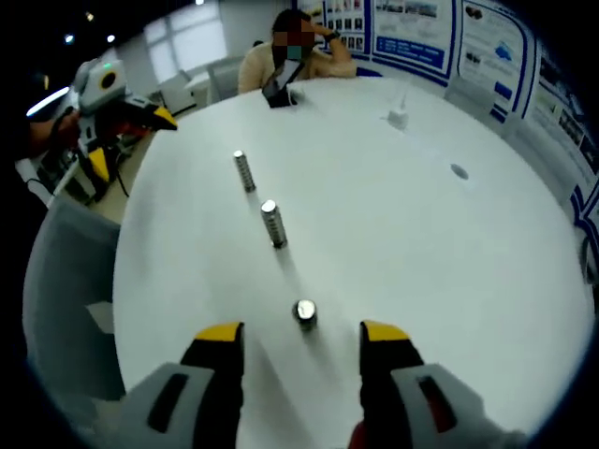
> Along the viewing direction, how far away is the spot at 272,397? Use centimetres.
11.8 centimetres.
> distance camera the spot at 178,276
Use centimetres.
18.6 centimetres.
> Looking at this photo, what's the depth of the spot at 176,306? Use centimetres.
16.6 centimetres.
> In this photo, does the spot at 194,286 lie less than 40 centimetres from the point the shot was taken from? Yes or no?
Yes.
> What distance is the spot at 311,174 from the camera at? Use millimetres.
262 millimetres.
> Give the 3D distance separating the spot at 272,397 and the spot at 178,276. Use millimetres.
159 millimetres.
